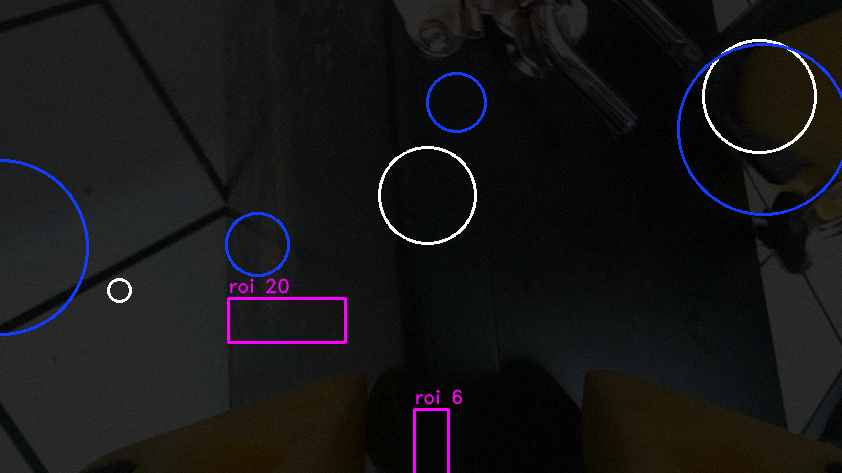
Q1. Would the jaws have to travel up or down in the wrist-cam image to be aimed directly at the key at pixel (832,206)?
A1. Go up to aim at the key at pixel (832,206).

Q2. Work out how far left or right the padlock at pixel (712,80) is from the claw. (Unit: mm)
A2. 42 mm right or so.

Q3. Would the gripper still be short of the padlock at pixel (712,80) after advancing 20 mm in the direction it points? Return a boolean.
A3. true

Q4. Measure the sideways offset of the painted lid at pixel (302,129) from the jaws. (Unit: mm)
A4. From here, 40 mm left.

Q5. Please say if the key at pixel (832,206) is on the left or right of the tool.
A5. That's right.

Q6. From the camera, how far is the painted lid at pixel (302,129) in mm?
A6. Approximately 133 mm.

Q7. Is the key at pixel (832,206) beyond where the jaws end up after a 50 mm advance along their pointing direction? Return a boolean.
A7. false

